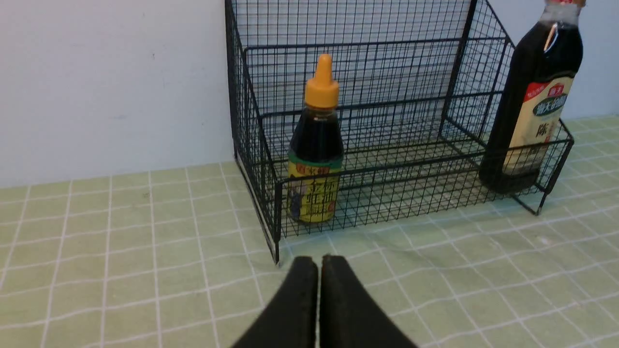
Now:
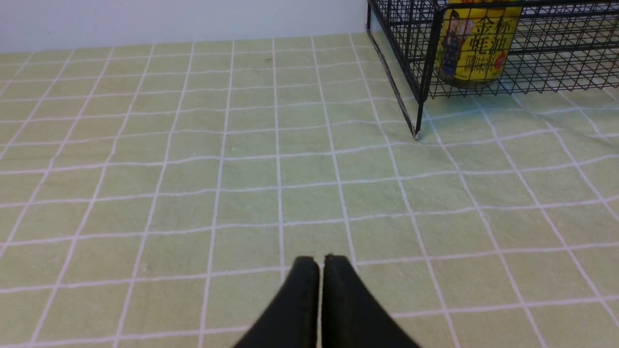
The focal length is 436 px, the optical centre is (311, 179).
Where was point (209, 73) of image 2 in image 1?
[88, 214]
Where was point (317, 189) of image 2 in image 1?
[193, 329]
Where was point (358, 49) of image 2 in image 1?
[228, 178]
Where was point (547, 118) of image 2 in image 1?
[376, 236]
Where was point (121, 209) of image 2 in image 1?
out of view
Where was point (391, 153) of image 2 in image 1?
[257, 284]
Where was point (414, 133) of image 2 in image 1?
[275, 262]
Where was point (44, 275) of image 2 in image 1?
out of view
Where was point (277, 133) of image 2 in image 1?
[156, 274]
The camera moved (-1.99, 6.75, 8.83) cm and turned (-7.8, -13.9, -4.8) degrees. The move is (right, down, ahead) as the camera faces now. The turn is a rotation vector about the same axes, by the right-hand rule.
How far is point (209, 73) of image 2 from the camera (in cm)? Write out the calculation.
Same point in image 1: (88, 214)
Lens distortion: small
Corrected for the turn = (88, 214) rotated by (7.8, 13.9, 4.8) degrees = (209, 141)
Shift in y = 141 - 73 = 68 px
Pixels from centre = 141 - 179 = -38 px
Depth = (focal length · move down - pixels from centre · move ahead) / shift = (436 · 6.75 - (-38) · 8.83) / 68 = (2943 - (-335.54)) / 68 = 3278.54 / 68 = 48.2 cm
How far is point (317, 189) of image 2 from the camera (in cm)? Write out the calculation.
Same point in image 1: (193, 329)
Lens distortion: small
Corrected for the turn = (193, 329) rotated by (7.8, 13.9, 4.8) degrees = (295, 256)
Shift in y = 256 - 189 = 67 px
Pixels from centre = 256 - 179 = 77 px
Depth = (focal length · move down - pixels from centre · move ahead) / shift = (436 · 6.75 - 77 · 8.83) / 67 = (2943 - 679.91) / 67 = 2263.09 / 67 = 33.8 cm
